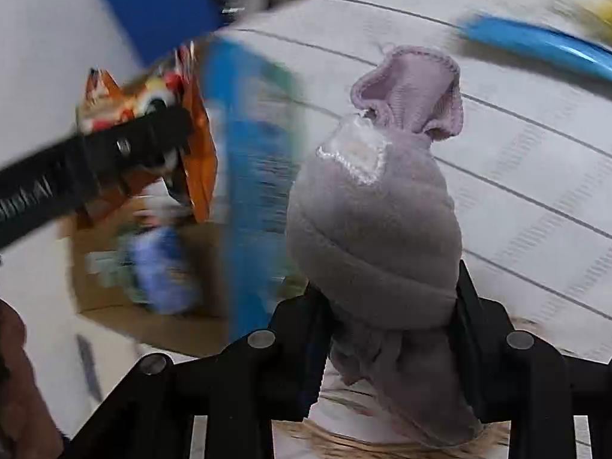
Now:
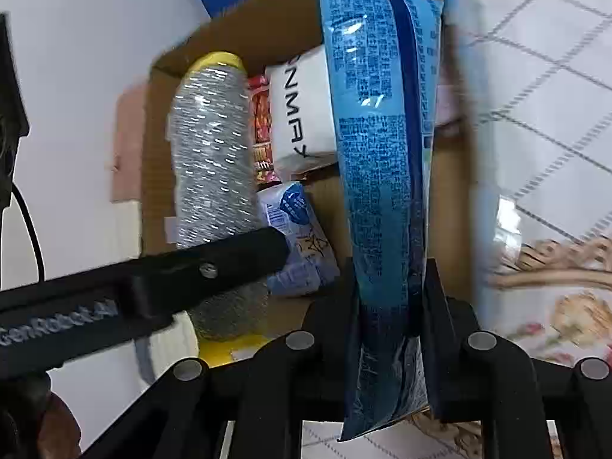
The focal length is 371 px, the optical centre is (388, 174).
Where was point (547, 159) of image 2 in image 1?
hidden
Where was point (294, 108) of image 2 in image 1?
hidden
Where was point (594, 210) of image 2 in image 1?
hidden
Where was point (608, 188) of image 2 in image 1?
hidden
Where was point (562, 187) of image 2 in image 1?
hidden
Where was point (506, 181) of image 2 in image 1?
hidden
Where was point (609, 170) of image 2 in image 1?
hidden
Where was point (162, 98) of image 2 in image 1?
hidden
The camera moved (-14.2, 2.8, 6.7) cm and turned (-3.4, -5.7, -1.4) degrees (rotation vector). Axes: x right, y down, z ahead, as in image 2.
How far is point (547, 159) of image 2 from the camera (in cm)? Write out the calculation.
In image 1: hidden, so can't triangulate
Depth: about 26.3 cm
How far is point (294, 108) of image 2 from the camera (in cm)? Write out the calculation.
In image 1: hidden, so can't triangulate
Depth: about 29.3 cm
